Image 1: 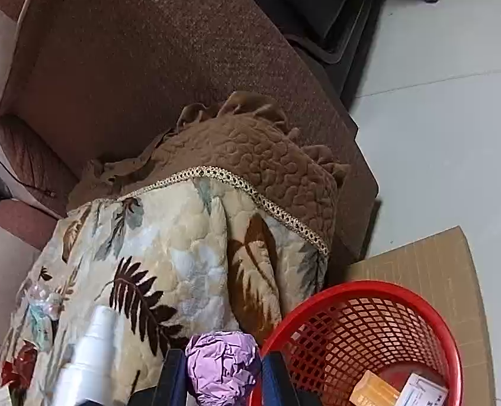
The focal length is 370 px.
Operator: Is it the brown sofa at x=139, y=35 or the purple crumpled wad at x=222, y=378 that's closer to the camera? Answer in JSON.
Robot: {"estimate": "purple crumpled wad"}
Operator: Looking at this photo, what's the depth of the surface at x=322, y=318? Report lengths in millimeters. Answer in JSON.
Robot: {"estimate_mm": 351}
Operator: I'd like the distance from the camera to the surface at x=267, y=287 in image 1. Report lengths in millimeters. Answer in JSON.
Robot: {"estimate_mm": 397}
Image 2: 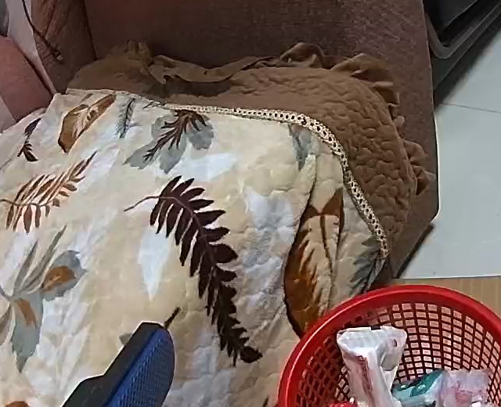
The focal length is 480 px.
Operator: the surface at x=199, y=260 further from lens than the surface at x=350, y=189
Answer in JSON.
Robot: {"estimate": false}
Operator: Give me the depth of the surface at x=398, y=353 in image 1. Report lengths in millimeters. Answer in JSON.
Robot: {"estimate_mm": 389}
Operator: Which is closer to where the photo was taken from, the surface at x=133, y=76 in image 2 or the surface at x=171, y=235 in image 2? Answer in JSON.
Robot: {"estimate": "surface at x=171, y=235 in image 2"}
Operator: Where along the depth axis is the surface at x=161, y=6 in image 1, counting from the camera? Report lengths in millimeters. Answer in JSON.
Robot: {"estimate_mm": 409}
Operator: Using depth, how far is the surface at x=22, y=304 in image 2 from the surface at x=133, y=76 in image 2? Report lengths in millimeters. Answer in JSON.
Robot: {"estimate_mm": 496}
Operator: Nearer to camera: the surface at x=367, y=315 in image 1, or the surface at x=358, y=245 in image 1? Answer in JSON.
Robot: {"estimate": "surface at x=367, y=315 in image 1"}
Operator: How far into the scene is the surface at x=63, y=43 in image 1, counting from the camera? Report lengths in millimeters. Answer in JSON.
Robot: {"estimate_mm": 519}
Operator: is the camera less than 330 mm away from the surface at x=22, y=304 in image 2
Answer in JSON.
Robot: {"estimate": false}
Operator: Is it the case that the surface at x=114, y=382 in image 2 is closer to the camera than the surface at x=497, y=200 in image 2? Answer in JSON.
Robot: {"estimate": true}
